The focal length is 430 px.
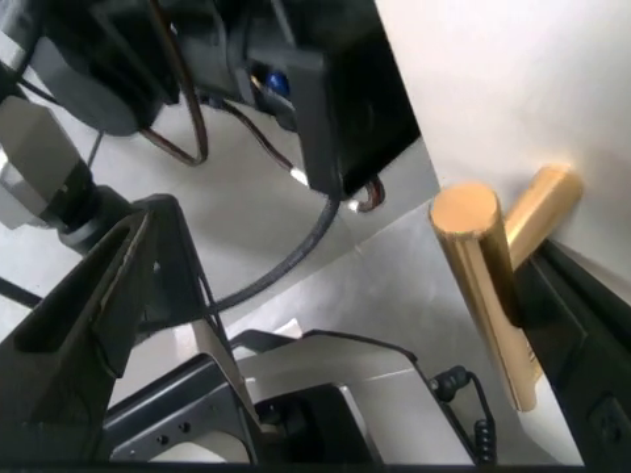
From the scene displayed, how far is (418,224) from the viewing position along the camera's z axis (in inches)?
34.93

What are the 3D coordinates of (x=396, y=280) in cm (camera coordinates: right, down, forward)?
(15.6, 8.5, 84.5)

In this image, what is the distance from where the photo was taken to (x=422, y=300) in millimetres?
800

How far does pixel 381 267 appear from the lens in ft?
2.875

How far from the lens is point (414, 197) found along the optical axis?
0.874m

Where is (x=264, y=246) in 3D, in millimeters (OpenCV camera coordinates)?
(-101, 20, 853)

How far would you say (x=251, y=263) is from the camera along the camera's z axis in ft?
2.873

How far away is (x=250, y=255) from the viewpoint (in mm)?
860

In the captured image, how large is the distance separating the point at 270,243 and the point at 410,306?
11.53 inches

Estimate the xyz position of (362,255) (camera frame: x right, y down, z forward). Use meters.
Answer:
(0.097, 0.040, 0.911)

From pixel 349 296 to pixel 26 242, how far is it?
58.2 cm

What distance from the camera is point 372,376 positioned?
633 millimetres

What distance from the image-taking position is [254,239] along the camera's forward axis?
0.832m

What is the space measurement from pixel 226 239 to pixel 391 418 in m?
0.426

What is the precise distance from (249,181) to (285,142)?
9.3cm

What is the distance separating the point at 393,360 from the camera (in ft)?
2.104

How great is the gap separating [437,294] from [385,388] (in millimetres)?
239

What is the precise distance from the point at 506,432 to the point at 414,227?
40.2 cm
